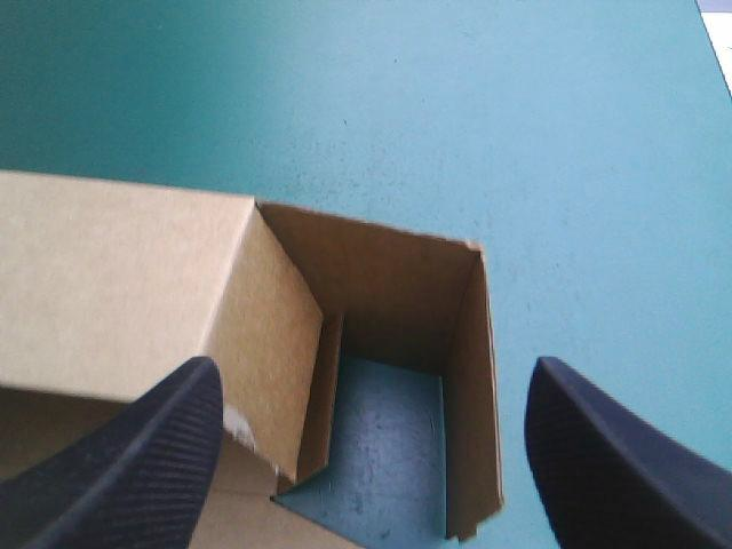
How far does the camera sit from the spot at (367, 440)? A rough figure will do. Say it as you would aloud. Thirty-eight centimetres
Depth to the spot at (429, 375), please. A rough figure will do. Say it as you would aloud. Forty centimetres
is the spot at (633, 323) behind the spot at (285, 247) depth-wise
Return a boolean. True
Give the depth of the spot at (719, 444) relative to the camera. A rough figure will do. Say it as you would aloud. Thirty-eight centimetres
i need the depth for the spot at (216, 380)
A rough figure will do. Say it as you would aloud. Twelve centimetres
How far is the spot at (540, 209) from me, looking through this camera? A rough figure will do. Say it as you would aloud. Forty-six centimetres
